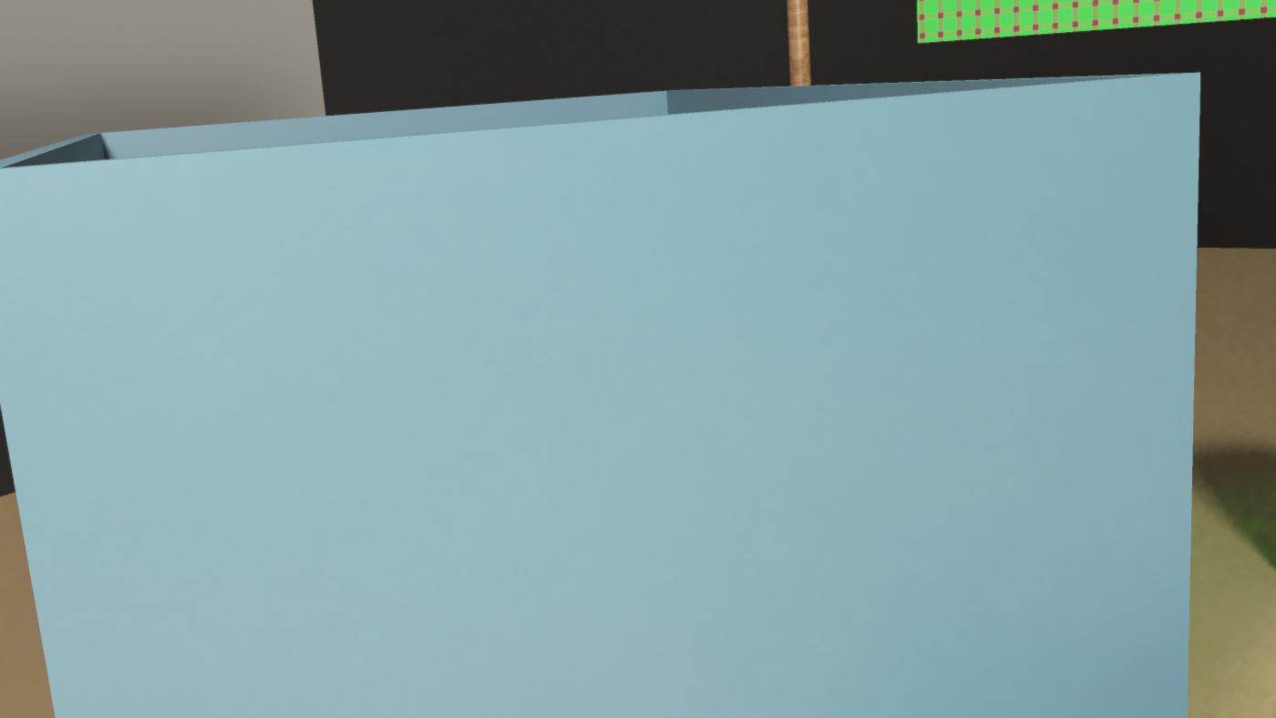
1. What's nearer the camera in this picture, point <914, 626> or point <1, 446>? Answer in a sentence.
Point <914, 626> is closer to the camera.
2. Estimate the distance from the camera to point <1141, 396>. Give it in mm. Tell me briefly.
364 mm, roughly.
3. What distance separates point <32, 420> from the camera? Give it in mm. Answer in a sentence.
It's about 272 mm away.
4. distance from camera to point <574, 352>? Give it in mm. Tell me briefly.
Maybe 308 mm.
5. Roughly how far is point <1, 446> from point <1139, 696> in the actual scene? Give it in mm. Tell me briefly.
Estimated: 4360 mm.
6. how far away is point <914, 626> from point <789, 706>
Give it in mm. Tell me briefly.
approx 40 mm
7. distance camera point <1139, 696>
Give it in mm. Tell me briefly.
About 383 mm from the camera.
